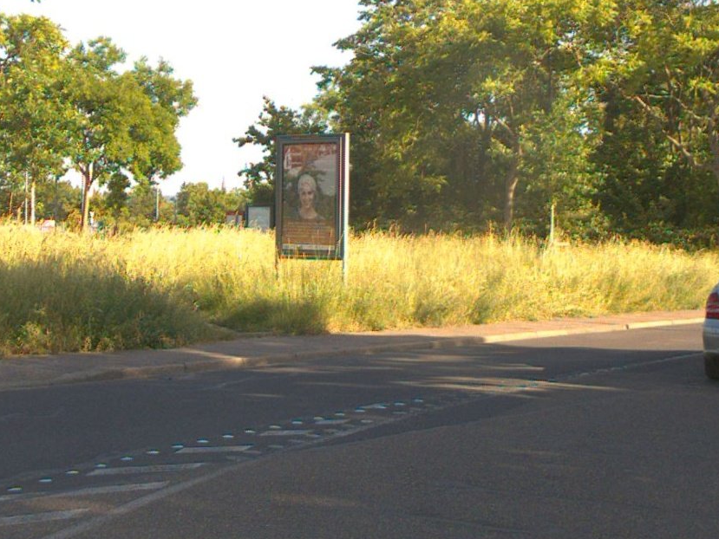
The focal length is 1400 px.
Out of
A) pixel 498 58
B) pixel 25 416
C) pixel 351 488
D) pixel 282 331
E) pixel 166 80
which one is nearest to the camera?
pixel 351 488

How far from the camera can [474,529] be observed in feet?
24.4

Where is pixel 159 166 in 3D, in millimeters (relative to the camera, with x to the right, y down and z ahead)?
(-7822, -3802, 54158)

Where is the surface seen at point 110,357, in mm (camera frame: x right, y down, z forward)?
(-2981, 1000, 16637)

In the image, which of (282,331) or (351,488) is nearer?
(351,488)

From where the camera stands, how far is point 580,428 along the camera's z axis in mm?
11518

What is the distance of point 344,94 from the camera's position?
67030 mm

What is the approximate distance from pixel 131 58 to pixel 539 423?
44142mm

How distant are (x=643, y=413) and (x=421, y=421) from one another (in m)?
2.20

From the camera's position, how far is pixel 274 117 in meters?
65.8

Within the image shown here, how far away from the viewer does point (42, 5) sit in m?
46.3

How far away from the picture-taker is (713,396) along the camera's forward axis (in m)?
14.2

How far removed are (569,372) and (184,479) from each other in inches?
318

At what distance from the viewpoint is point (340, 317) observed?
851 inches

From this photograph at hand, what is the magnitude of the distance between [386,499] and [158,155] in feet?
153

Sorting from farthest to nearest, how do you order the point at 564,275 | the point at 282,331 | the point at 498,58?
the point at 498,58 > the point at 564,275 > the point at 282,331

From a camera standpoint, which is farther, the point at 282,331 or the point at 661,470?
the point at 282,331

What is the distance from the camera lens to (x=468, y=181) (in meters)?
59.5

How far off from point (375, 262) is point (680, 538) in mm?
17312

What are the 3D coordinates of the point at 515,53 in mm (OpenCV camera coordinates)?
(5018, -6640, 45312)

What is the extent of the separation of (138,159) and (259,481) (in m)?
46.4

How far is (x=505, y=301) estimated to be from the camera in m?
24.9

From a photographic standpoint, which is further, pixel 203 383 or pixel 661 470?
pixel 203 383
